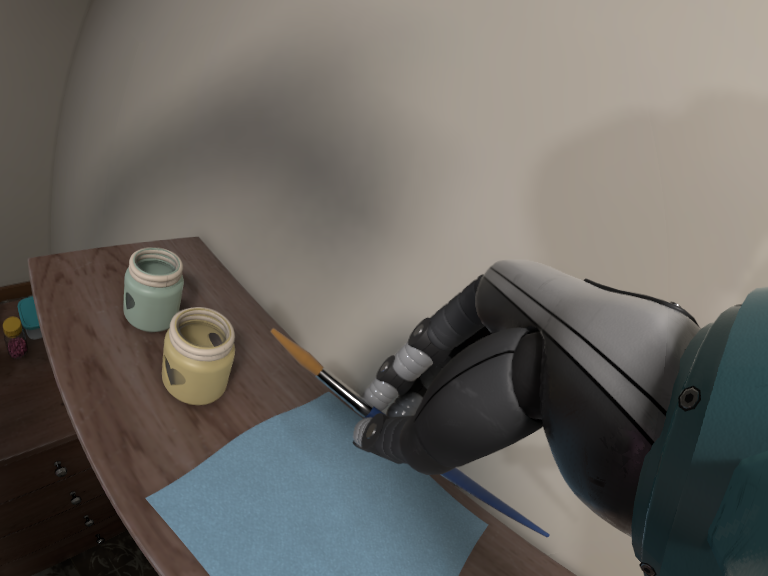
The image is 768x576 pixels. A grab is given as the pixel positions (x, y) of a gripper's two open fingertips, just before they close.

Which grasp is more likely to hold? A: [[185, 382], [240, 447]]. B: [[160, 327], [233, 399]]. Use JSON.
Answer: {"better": "B", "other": "finger_hits_object"}

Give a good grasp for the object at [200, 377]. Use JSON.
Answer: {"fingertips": [[150, 348], [244, 368]]}

